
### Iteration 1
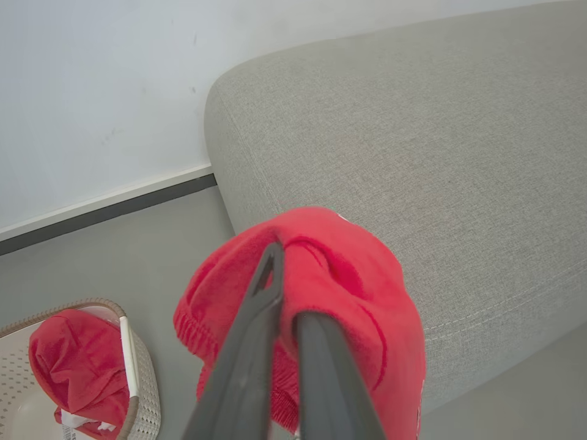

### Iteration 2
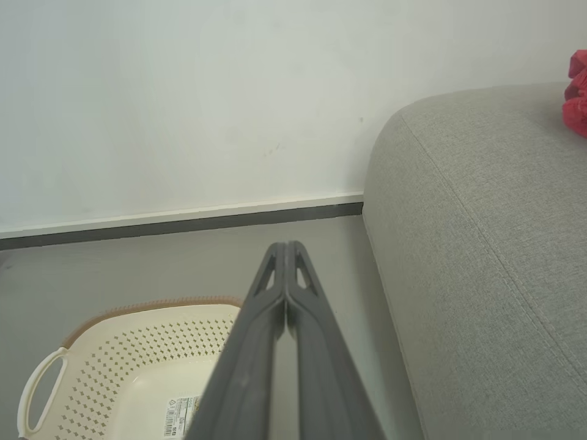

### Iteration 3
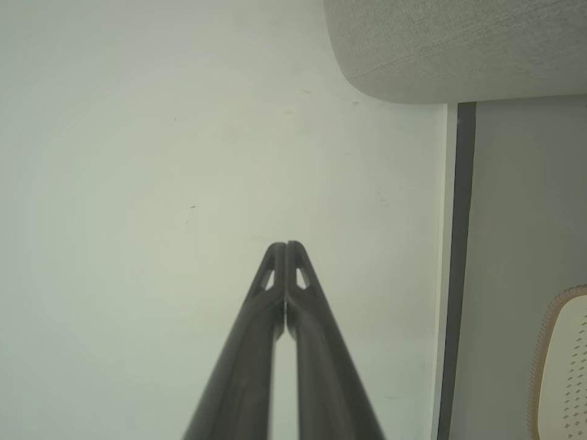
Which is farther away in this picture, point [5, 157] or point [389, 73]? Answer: point [5, 157]
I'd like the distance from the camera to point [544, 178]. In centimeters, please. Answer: 45.8
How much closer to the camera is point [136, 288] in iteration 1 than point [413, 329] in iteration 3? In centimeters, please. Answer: 18.5
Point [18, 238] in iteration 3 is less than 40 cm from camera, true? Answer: no
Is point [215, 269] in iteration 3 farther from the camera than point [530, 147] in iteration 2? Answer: yes
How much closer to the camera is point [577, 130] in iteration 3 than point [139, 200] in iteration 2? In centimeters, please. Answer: 30.4
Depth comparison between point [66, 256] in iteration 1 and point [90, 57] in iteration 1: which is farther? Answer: point [66, 256] in iteration 1
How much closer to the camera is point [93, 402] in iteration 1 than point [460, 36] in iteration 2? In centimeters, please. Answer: 14.6
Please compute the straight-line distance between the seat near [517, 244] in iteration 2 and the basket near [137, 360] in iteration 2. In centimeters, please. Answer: 54.2
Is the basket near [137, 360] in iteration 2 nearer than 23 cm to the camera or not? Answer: no
